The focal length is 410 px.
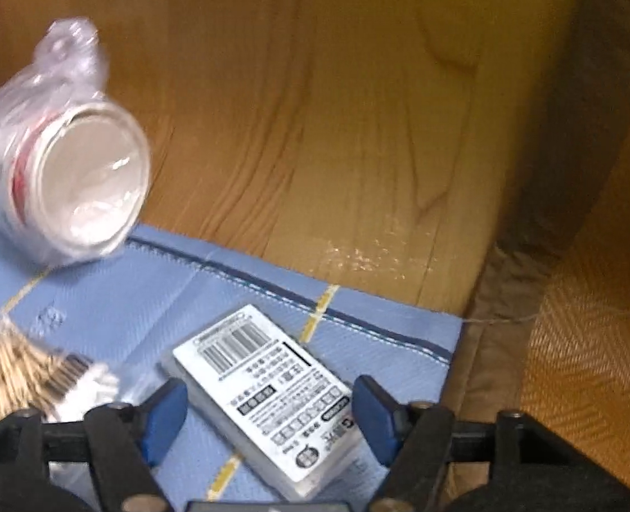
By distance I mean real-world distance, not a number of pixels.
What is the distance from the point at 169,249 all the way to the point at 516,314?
18.9cm

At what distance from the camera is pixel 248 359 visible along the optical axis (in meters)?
0.17

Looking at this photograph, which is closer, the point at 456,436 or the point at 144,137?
the point at 456,436

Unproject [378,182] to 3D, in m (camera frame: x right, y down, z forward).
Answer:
(0.036, -0.041, 0.231)

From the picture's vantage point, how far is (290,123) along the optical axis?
0.766 ft

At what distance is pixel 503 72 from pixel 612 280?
11.9 cm

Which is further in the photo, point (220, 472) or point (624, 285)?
point (624, 285)

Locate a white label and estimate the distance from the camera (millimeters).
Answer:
[278,404], 152 millimeters

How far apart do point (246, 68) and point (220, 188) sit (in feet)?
0.24

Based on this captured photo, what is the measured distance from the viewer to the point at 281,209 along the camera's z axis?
23.8cm

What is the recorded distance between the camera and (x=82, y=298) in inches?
7.47

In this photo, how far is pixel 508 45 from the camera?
170 millimetres

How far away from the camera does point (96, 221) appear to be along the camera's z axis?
206 millimetres

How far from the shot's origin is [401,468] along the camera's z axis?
0.222ft

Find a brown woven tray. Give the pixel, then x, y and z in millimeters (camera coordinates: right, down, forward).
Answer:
(604, 320), at (160, 31, 187)

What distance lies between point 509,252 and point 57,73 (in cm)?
27.4

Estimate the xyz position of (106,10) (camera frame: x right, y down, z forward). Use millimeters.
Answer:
(-127, -161, 210)

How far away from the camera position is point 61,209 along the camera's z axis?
18.5cm

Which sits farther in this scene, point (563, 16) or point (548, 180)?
point (548, 180)
